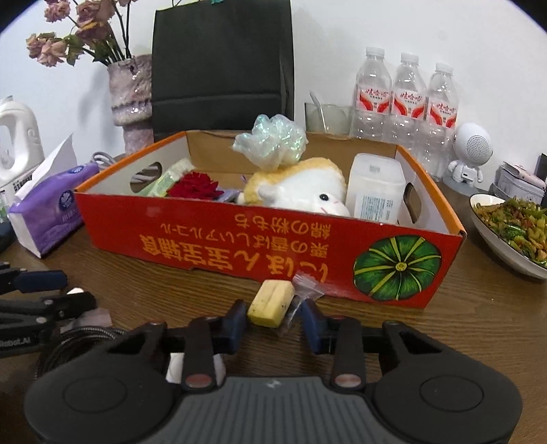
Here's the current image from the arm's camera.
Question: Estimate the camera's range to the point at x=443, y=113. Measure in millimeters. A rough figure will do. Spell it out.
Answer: three hundred fifteen millimetres

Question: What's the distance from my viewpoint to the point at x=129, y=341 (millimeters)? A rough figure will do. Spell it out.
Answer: seventy-three millimetres

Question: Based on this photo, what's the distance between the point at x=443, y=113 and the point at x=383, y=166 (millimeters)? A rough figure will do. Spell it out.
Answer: two hundred eighty-eight millimetres

